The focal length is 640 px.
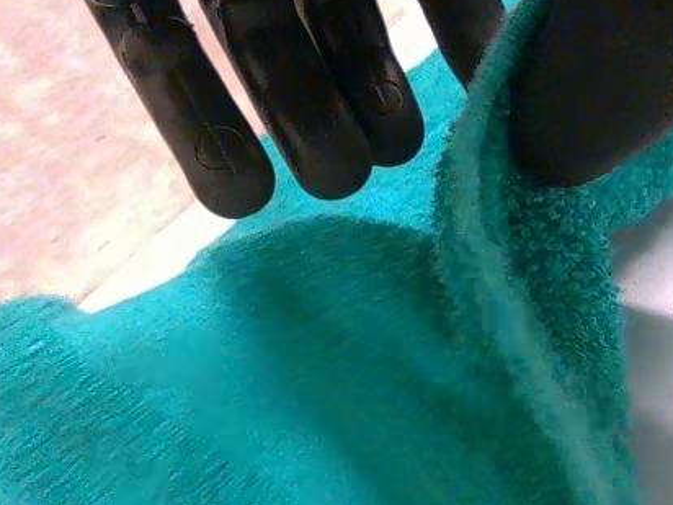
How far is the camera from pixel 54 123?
1.678ft

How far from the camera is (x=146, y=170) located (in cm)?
54.4

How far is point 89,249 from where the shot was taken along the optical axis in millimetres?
536

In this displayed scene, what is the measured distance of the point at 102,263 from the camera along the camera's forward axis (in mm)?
542

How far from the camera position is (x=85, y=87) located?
516mm

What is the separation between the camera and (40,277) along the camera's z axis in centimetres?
52.5

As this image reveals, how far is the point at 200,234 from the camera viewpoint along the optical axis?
0.462m

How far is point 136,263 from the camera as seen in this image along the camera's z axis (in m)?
0.517

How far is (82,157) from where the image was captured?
1.717ft
